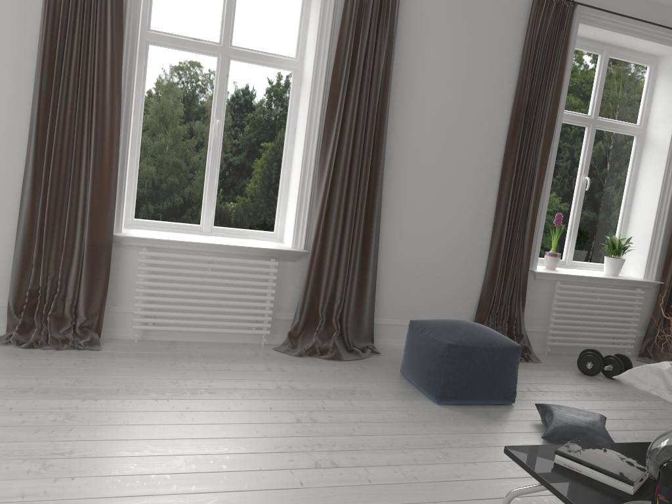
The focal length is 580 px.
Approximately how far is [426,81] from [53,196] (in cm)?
256

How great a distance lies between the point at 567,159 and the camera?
197 inches

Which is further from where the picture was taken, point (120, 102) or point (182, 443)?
point (120, 102)

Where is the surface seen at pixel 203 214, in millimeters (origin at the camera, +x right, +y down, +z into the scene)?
(-939, -263, 4132)

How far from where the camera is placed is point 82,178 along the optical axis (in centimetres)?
342

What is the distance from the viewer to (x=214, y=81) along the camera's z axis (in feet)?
13.2

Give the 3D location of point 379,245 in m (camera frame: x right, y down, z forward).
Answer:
(0.32, -0.05, 4.21)

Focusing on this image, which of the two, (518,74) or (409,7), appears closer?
(409,7)

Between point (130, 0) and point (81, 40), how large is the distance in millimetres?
394

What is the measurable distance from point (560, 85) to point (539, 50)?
0.31m

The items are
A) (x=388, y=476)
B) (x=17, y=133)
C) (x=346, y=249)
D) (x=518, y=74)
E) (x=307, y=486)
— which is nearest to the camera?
(x=307, y=486)

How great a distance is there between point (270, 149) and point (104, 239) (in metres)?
1.34

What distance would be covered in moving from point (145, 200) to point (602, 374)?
3.57 metres

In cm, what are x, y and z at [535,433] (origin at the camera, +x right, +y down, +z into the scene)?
(106, 96, 308)

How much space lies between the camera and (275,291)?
4028 millimetres

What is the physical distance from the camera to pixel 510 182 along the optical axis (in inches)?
172

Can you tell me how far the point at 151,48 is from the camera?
3.88m

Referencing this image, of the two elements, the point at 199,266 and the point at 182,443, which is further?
the point at 199,266

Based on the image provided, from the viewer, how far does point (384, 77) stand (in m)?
3.91

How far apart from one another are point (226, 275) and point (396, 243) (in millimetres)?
1256

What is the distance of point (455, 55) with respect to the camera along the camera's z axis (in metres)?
4.16

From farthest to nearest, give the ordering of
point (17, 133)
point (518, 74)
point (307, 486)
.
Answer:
point (518, 74) → point (17, 133) → point (307, 486)

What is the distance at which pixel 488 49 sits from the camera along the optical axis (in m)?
4.23
